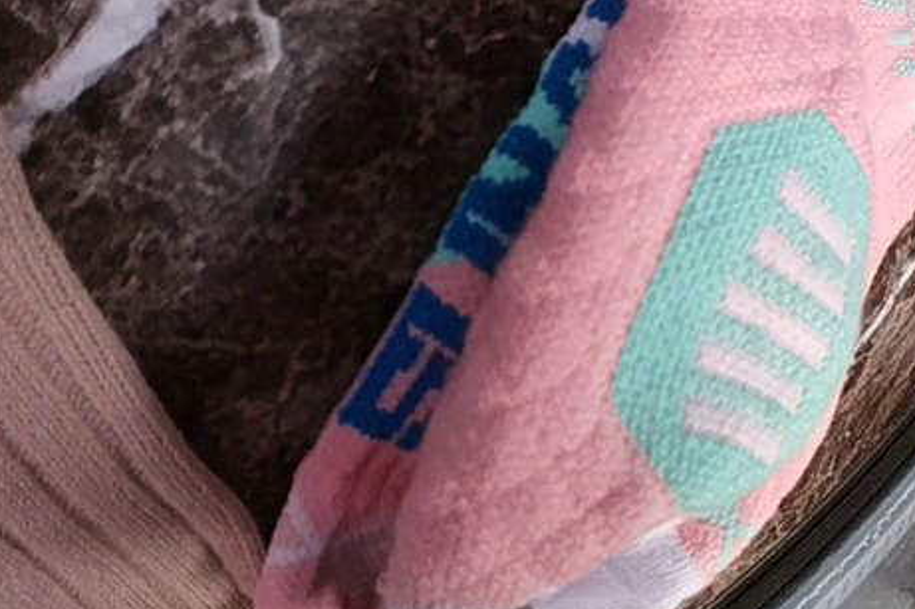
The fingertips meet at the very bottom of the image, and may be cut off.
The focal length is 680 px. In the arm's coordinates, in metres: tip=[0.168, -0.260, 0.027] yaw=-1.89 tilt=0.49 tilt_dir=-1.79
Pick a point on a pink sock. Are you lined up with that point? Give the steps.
Pink sock: at (332, 542)
Spot straight below the gripper: (416, 520)
Error right in the picture ≈ -0.020 m
Error up in the picture ≈ 0.026 m (measured in the arm's xy plane; from this camera angle, the point appears below the landing spot)
Picture right, in the arm's axes = (cos(yaw), sin(yaw)) = (cos(-1.89), sin(-1.89)) = (-0.314, -0.949)
Picture up, in the arm's axes = (-sin(yaw), cos(yaw)) = (0.949, -0.314)
Move = error right · picture right + error up · picture up = -0.020 · (-0.314, -0.949) + 0.026 · (0.949, -0.314) = (0.031, 0.011) m
Goal = tip + move = (0.168, -0.260) + (0.031, 0.011) = (0.199, -0.249) m
Length of the move = √(0.031² + 0.011²) = 0.033 m
Lined up (within 0.02 m)? 0.033 ≥ 0.02, so no
